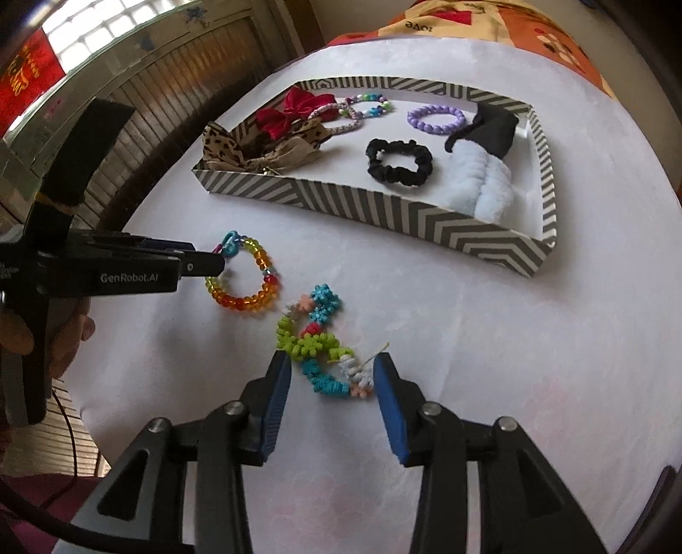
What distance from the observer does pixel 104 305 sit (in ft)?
0.787

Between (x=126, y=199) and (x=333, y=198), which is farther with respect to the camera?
(x=126, y=199)

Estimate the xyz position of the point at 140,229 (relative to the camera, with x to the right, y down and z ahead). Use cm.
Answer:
(-26.0, -8.4, 28.3)

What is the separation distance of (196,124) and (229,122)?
16.7 cm

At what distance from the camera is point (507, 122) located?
0.521 feet

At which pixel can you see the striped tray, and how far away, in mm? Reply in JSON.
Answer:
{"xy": [384, 209], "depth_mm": 160}

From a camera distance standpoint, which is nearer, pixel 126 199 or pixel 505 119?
pixel 505 119

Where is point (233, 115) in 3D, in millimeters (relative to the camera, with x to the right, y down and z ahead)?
(-174, -318, 372)

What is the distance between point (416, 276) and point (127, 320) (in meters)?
0.276

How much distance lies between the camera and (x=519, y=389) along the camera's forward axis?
0.112 meters

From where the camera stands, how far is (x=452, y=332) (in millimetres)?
139

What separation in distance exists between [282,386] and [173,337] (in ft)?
0.453

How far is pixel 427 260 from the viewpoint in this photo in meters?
0.162

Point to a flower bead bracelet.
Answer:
(318, 345)

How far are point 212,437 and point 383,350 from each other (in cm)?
10.6

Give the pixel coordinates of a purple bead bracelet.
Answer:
[436, 118]

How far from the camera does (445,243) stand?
0.157m

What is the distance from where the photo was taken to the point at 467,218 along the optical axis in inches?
5.00

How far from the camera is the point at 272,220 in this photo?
213 mm

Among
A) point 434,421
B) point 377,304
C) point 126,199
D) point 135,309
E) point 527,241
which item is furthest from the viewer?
point 126,199
